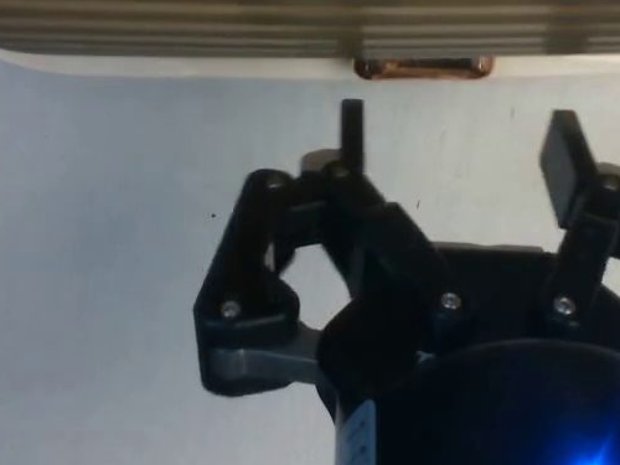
**Need depth of point (349, 72) from the camera. (Unit: centimetres)**
About 38.8 centimetres

**Depth estimate for point (46, 88), please. (Unit: centimetres)**
About 39.8 centimetres

**Where along the depth axis is point (423, 93), counting from the camera (centimetres)?**
About 39.3 centimetres

**From the camera, how far is point (308, 138) (centimetres)?**
About 40.6 centimetres

**What distance separates point (308, 138) from point (190, 310) (centimetres)?**
About 13.4 centimetres

**Ranking point (606, 103) and point (190, 310) by distance from the camera, which comes out farther?**
Point (190, 310)

